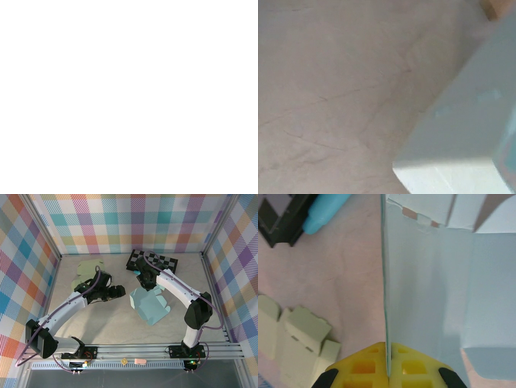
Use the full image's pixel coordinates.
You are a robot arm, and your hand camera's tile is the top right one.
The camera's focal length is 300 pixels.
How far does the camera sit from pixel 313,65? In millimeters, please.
263 mm.
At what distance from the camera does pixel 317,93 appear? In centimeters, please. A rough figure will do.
27 cm.
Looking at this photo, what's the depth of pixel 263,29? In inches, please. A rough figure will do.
9 in.
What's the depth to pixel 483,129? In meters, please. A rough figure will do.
0.15 m.
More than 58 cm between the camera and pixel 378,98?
No.
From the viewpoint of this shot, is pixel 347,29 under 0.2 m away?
No.
